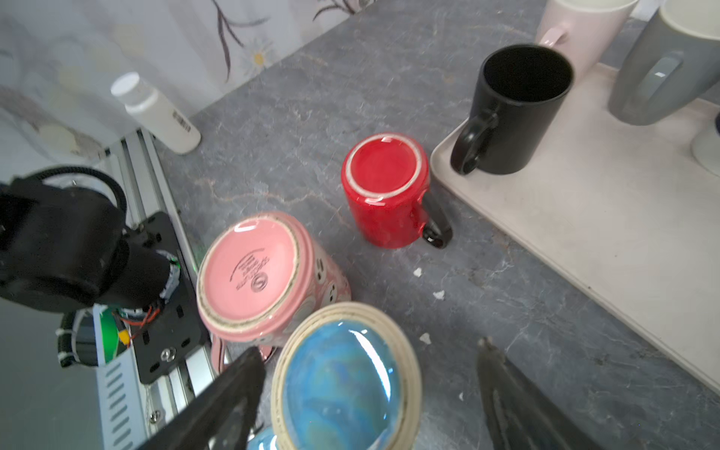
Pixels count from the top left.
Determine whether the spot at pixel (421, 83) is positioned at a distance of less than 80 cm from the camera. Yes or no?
Yes

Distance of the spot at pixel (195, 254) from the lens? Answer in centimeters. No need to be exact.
34 cm from the camera.

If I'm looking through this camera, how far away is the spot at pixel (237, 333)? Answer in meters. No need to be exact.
The camera is 0.16 m from the spot at pixel (237, 333).

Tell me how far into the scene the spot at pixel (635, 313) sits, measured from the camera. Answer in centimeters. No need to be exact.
Estimated at 22 cm.

